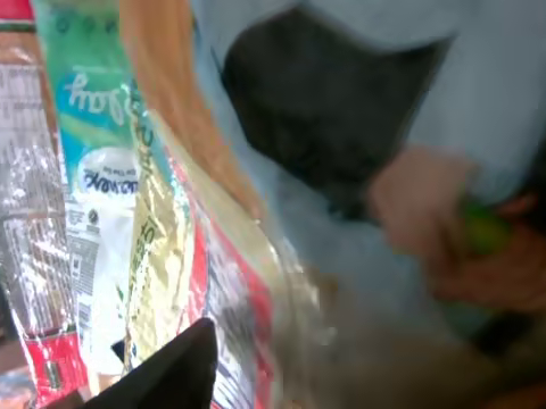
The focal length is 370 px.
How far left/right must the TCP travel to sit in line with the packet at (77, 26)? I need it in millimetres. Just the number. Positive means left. +78
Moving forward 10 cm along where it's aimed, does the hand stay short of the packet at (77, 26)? No.
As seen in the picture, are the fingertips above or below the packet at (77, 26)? Below.
